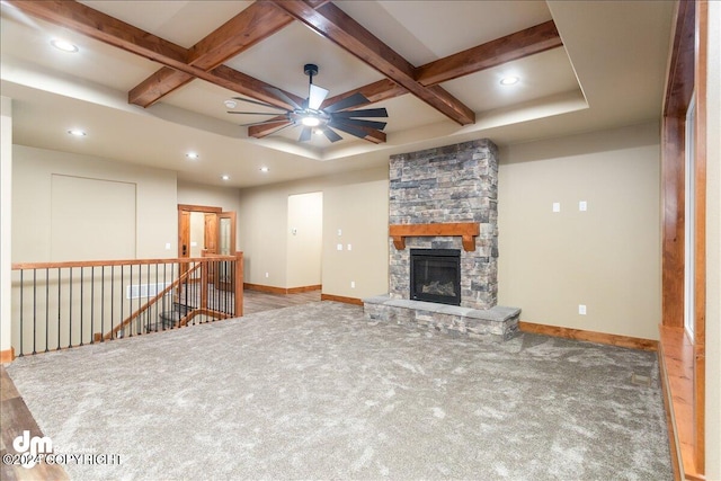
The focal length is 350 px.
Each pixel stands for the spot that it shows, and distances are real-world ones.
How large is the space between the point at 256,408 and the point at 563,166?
4467 mm

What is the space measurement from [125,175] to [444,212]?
219 inches

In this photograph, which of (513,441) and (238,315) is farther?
(238,315)

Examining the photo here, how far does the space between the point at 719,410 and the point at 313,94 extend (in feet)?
10.1

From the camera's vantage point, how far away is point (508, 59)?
2.82 meters

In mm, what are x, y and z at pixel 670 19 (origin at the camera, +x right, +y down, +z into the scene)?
(1851, -1317, 2104)

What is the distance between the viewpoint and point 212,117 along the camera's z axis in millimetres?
4457

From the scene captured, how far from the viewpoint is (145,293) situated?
6422 millimetres

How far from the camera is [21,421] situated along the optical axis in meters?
2.30

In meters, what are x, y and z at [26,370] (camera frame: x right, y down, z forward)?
(-3.02, 1.17, 3.19)

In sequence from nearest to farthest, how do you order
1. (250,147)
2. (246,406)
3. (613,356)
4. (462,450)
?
1. (462,450)
2. (246,406)
3. (613,356)
4. (250,147)

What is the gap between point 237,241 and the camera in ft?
29.7

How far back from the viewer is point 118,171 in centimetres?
620

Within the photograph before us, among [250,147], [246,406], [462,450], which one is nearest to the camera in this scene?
[462,450]

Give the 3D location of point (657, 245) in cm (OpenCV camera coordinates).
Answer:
(333, 5, 396)

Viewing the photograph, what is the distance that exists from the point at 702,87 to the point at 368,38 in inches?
82.7

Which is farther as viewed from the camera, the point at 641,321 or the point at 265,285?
the point at 265,285

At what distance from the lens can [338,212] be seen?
23.0 feet

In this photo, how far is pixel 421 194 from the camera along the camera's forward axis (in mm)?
5359

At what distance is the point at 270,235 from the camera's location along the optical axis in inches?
331

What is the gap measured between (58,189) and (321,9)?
222 inches

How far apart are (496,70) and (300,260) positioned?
19.9ft

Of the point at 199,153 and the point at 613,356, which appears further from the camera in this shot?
the point at 199,153
